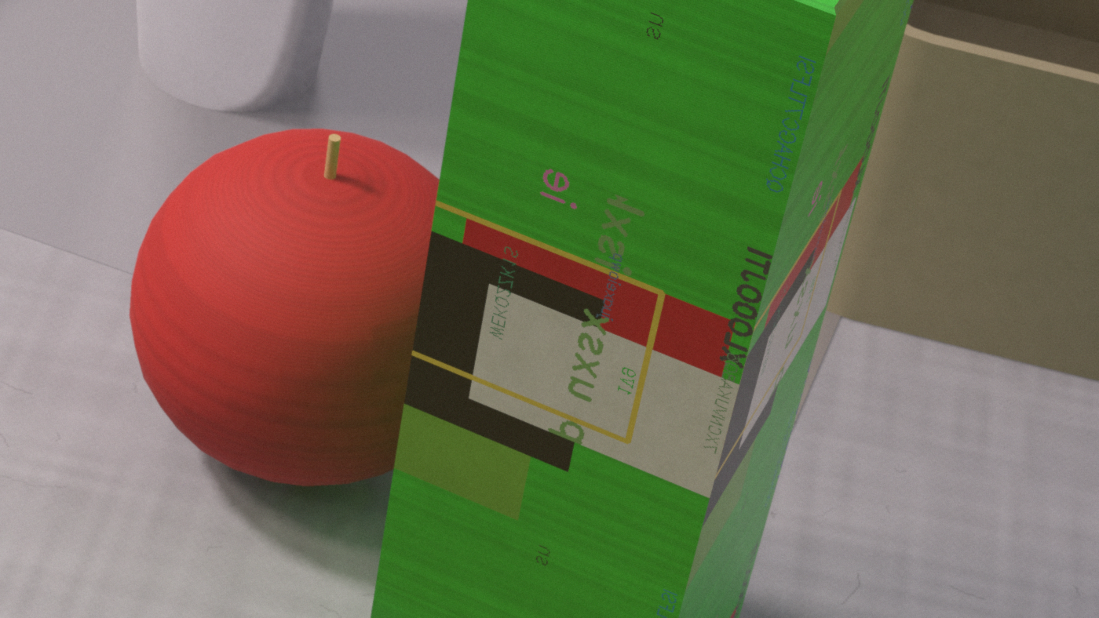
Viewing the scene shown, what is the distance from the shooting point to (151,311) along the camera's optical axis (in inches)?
23.05

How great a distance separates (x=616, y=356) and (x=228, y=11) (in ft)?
0.795

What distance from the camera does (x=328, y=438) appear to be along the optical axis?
0.580 meters

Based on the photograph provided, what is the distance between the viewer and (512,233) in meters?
0.482

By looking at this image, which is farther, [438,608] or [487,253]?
[438,608]

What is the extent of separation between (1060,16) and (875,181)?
16.0cm

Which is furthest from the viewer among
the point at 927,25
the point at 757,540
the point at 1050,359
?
the point at 927,25

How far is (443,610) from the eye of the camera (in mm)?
544

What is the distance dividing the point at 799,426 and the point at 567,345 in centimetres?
17.9

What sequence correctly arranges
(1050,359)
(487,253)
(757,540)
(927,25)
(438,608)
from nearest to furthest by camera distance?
(487,253), (438,608), (757,540), (1050,359), (927,25)

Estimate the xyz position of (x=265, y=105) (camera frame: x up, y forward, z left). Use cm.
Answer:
(5.3, 72.2, 7.4)

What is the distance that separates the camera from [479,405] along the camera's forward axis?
1.669ft

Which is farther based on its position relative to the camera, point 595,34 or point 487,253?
point 487,253

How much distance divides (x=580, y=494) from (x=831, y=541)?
0.444 ft

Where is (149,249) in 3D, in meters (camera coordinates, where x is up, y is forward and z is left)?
(0.013, 0.591, 0.086)

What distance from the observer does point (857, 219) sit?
0.674 m

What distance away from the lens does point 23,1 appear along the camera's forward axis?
2.439 feet

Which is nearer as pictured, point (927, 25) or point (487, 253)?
point (487, 253)

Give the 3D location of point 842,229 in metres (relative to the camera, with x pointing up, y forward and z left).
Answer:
(0.015, 0.527, -0.056)

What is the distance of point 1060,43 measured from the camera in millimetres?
799

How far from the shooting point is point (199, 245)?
57.8 cm

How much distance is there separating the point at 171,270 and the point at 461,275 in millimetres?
109

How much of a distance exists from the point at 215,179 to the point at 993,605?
0.199 m
